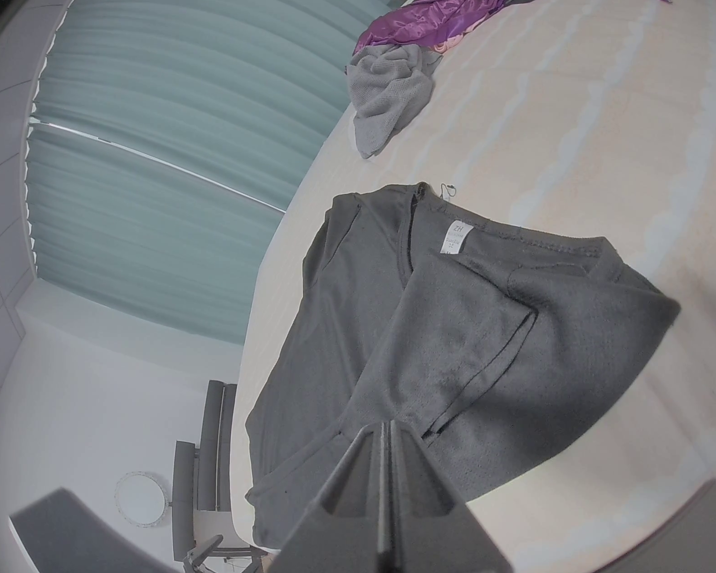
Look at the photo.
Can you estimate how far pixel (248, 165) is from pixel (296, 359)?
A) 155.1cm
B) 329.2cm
A)

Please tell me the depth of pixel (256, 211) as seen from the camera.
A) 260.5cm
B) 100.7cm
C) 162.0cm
C)

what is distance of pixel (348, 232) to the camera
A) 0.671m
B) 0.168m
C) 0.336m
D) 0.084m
C)

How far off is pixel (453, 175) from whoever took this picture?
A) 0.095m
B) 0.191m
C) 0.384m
B)

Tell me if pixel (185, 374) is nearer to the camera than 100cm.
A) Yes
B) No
B)

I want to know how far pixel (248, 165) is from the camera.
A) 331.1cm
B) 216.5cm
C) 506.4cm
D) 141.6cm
D)

